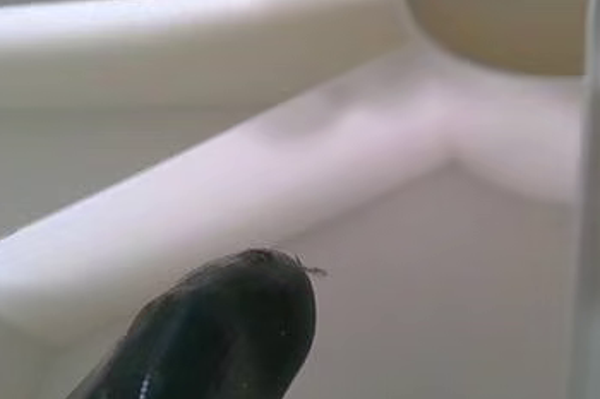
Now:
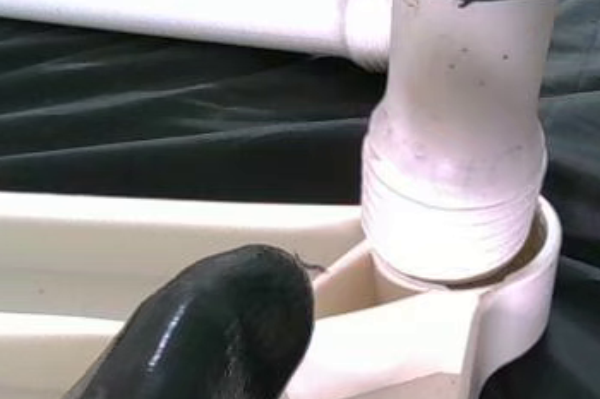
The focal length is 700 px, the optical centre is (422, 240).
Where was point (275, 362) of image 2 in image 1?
on the gripper
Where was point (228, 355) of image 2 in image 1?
on the gripper
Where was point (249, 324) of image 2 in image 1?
on the gripper
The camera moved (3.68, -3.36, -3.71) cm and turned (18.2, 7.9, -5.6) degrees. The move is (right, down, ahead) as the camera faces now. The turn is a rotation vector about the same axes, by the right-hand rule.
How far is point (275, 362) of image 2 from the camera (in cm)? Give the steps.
Same point in image 1: it moves with the camera, so can't triangulate
Depth ≈ 8.9 cm
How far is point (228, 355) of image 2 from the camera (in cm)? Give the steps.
Same point in image 1: it moves with the camera, so can't triangulate
Depth ≈ 7.2 cm
